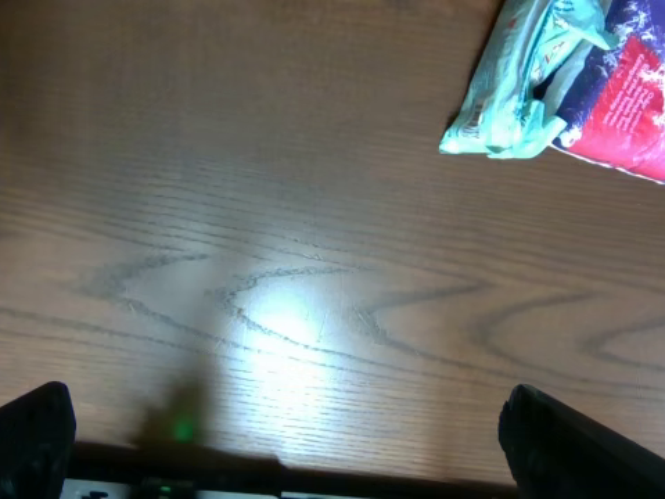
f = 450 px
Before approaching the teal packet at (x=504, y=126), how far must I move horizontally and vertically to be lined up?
0.127 meters to the right and 0.023 meters up
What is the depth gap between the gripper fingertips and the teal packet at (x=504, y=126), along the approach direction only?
about 0.193 meters
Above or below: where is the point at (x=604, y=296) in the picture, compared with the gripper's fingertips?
above
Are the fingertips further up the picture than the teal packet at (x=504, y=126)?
no
